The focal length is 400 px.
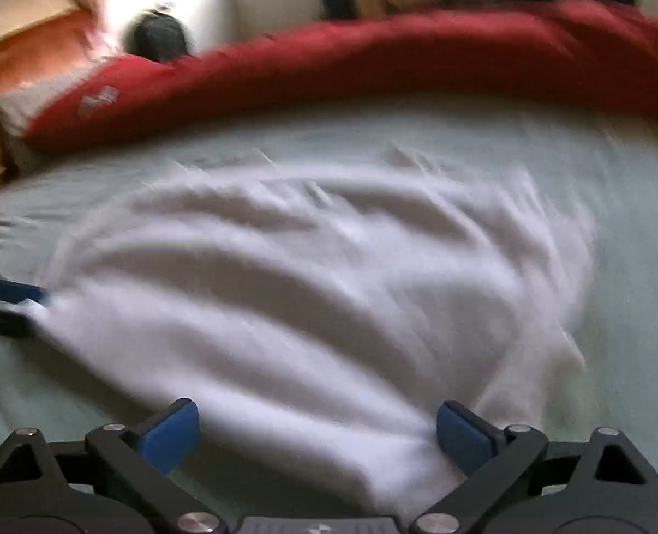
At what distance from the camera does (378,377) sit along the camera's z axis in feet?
0.544

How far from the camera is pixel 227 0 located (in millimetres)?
2157

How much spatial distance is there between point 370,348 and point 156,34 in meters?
2.041

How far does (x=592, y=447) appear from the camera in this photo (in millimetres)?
71

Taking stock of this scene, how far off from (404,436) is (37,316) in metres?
0.277

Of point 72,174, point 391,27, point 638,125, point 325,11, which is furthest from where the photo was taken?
point 325,11

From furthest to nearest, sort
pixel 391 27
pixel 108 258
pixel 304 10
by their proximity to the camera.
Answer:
pixel 304 10, pixel 391 27, pixel 108 258

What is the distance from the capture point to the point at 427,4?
1.334 metres

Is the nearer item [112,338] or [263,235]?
[112,338]

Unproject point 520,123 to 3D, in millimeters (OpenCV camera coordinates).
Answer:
(216, -168, 405)

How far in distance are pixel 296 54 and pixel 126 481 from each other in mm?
649

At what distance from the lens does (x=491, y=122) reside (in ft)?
1.350

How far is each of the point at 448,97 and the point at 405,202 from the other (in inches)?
12.93

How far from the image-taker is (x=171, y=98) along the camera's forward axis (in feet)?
2.241

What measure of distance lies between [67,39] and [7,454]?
6.194 ft

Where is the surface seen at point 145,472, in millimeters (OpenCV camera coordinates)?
(-36, 40, 67)

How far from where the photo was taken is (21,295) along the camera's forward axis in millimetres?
277

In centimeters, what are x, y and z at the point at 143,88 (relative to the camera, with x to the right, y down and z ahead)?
(-43.4, -43.9, 82.8)

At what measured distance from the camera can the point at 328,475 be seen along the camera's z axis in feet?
0.430

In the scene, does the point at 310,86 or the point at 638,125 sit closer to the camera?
the point at 638,125

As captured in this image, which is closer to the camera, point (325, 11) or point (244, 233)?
point (244, 233)

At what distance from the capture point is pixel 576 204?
0.846 feet

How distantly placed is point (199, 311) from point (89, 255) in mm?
159
